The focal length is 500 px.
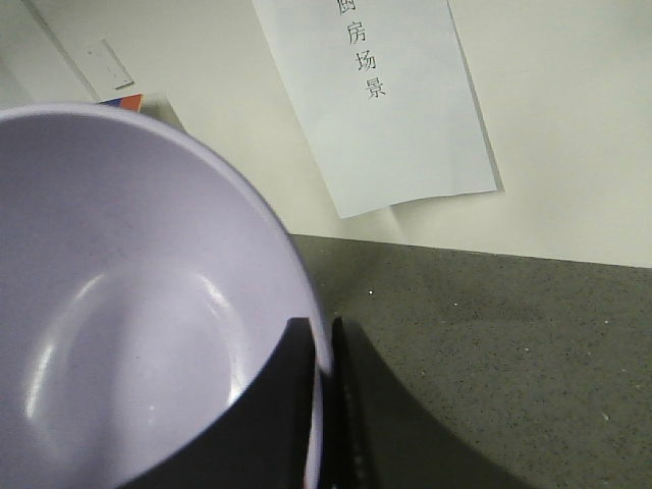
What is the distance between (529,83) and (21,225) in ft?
1.602

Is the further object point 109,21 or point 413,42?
point 109,21

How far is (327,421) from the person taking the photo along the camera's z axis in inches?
3.92

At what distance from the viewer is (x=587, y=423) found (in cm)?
45.4

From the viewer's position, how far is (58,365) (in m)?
0.165

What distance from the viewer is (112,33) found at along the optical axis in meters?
0.853

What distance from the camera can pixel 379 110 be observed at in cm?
60.1

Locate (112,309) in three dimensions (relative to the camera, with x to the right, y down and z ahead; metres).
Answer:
(-0.071, 0.027, 0.168)

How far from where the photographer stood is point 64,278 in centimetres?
16.5

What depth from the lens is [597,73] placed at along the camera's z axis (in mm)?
472

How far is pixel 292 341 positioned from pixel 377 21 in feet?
1.636

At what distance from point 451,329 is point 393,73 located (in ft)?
1.004

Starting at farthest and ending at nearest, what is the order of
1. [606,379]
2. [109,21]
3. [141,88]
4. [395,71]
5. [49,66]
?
[49,66] > [141,88] > [109,21] > [395,71] > [606,379]

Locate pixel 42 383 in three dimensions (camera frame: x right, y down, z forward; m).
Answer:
(-0.091, 0.050, 0.162)

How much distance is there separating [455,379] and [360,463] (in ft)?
1.697

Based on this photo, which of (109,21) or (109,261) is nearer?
(109,261)

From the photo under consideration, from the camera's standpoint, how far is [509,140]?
1.868 feet

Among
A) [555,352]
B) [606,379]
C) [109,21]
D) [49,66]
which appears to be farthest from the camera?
[49,66]

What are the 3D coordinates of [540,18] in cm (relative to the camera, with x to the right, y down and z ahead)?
(19.3, -19.1, 46.9)

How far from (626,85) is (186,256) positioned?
0.457 meters

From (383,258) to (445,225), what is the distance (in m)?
0.117

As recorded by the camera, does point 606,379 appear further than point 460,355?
No

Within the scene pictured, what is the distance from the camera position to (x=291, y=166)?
83.8 cm
